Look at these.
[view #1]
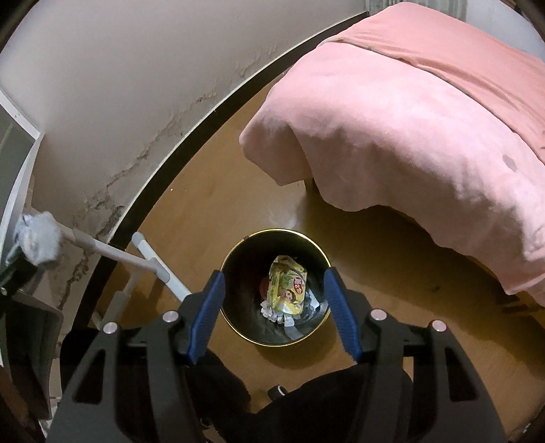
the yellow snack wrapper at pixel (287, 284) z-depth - 530 millimeters.
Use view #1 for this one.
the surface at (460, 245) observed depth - 325 millimeters.
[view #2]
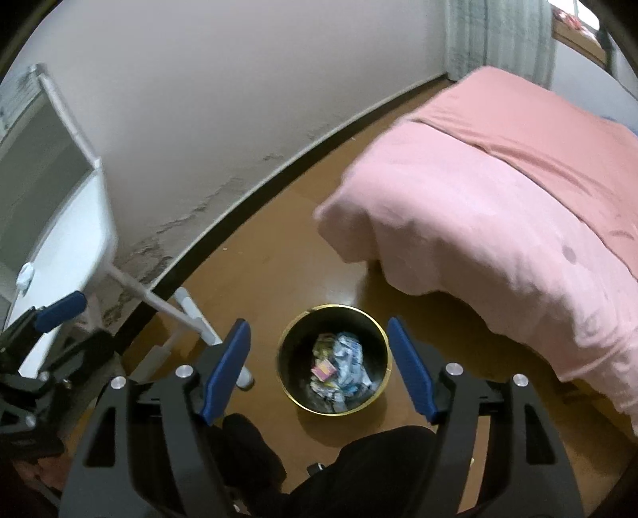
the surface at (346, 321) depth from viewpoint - 590 millimeters.
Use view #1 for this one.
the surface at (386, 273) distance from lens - 597 millimeters.
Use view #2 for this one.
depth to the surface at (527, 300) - 324 millimeters.
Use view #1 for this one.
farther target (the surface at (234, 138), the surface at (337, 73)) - The surface at (234, 138).
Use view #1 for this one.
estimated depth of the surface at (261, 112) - 379 millimeters.
